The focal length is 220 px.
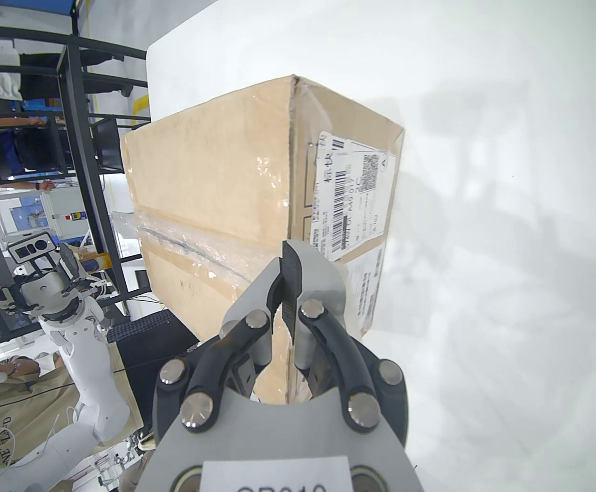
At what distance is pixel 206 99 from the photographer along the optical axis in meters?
0.388

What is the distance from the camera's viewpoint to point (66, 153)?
116.3cm

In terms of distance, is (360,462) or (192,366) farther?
(192,366)

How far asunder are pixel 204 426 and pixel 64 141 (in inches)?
71.79

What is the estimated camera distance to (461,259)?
0.676 feet

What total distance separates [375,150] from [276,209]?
10.1cm

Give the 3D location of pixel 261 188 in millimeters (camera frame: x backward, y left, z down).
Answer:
(-130, 18, -34)

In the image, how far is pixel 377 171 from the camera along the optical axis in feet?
0.593

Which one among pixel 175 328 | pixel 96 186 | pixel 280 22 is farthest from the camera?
pixel 175 328

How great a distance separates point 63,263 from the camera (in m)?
0.338

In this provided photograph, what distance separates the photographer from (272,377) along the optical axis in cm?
16.8

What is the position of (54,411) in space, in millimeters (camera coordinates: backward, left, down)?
(-616, 717, 489)

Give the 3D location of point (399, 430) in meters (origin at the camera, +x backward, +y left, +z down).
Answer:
(-0.055, -0.027, 0.046)

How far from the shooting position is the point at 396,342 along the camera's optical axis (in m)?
0.278

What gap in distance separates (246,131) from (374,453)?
142 mm

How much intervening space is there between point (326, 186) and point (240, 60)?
0.326 meters

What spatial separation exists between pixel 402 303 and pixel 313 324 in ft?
0.723

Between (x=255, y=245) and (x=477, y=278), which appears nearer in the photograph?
(x=255, y=245)

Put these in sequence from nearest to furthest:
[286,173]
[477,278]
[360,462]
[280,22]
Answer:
1. [360,462]
2. [286,173]
3. [477,278]
4. [280,22]

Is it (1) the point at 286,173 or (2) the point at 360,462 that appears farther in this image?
(1) the point at 286,173

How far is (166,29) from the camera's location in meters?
1.157

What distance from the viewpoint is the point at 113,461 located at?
291.0 cm
